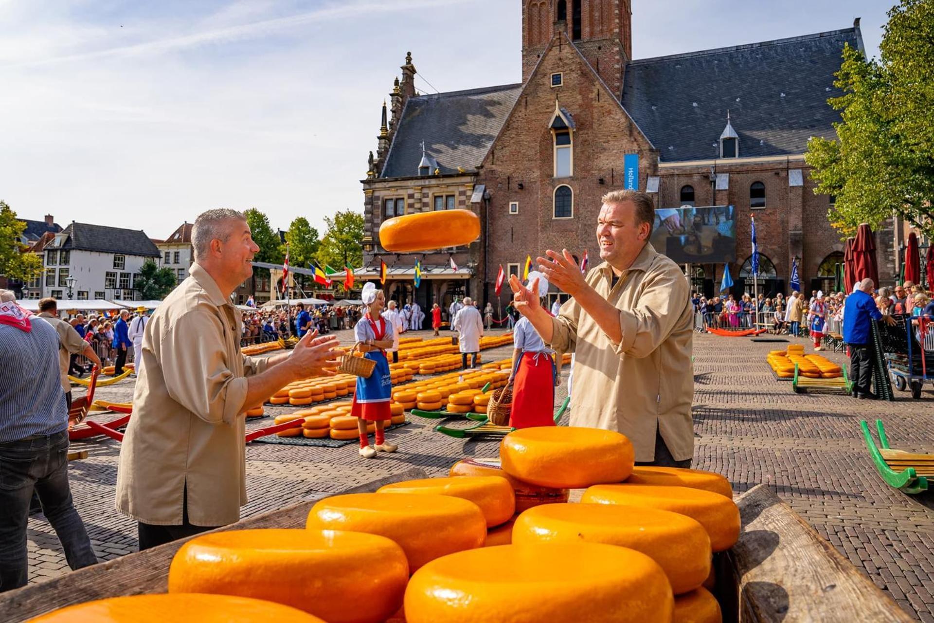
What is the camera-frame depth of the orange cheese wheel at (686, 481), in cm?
203.5
